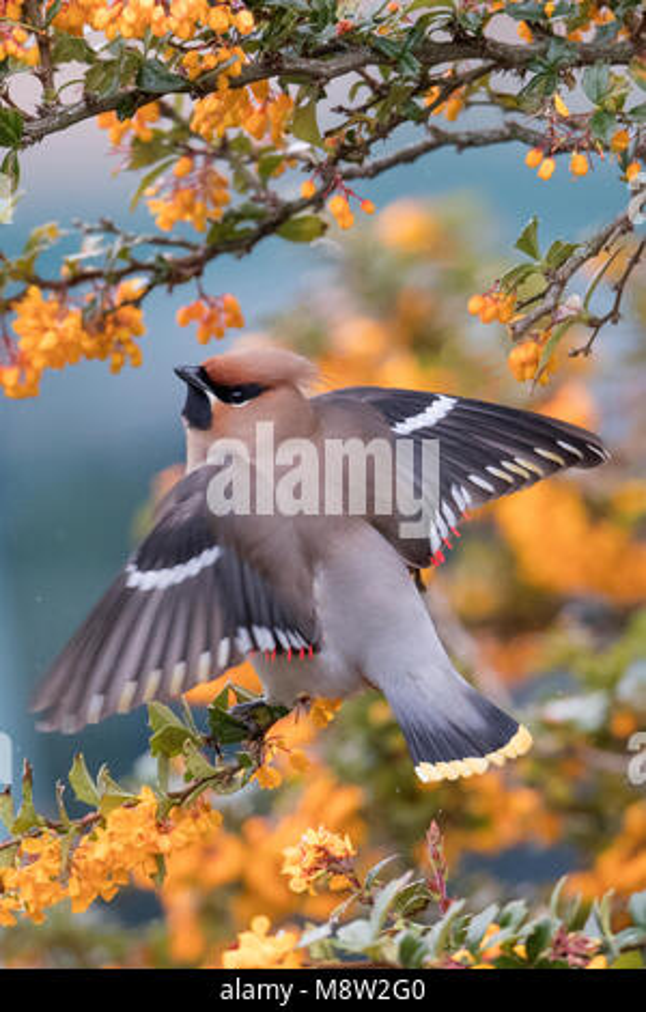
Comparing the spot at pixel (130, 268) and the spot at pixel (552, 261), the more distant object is the spot at pixel (130, 268).
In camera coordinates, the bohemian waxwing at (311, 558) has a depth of 0.872 m.
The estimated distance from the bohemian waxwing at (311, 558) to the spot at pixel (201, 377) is 0.085 m.
